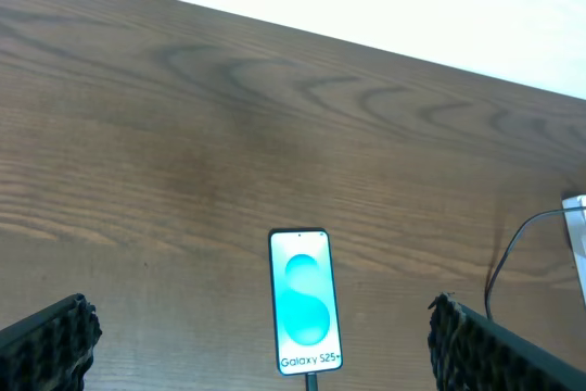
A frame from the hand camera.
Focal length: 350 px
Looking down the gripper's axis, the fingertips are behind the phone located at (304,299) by 246 mm.
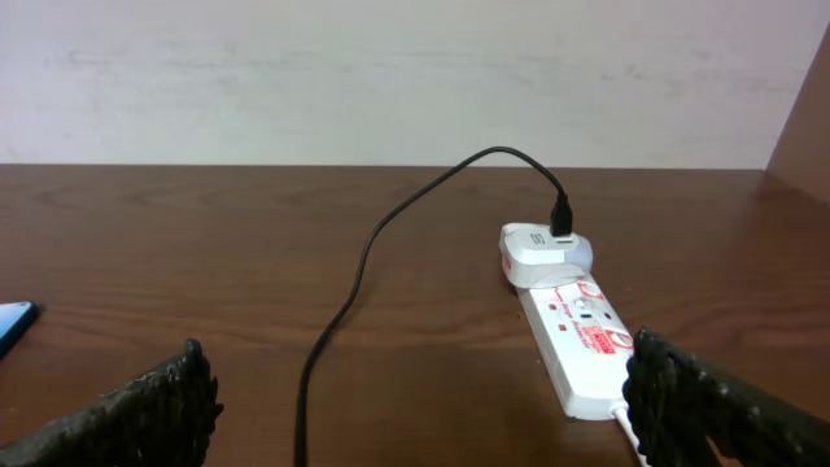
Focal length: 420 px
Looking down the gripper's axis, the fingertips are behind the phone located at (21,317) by 196 mm.
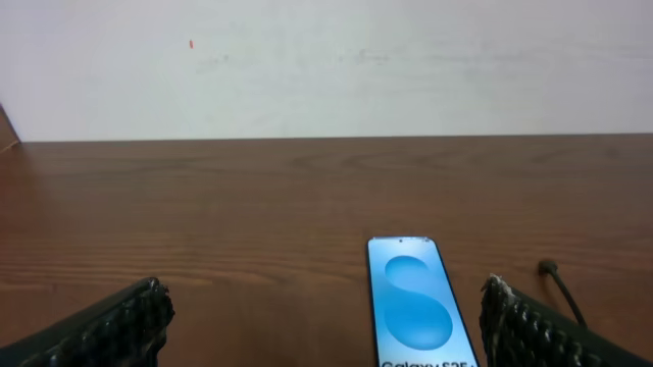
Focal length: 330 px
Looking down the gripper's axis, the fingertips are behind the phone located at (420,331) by 119 mm.
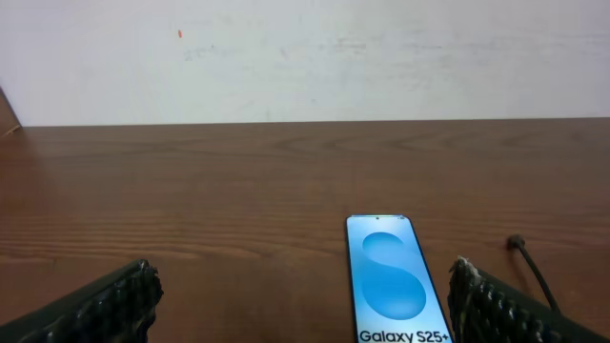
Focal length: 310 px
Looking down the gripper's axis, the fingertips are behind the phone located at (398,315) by 110 mm.
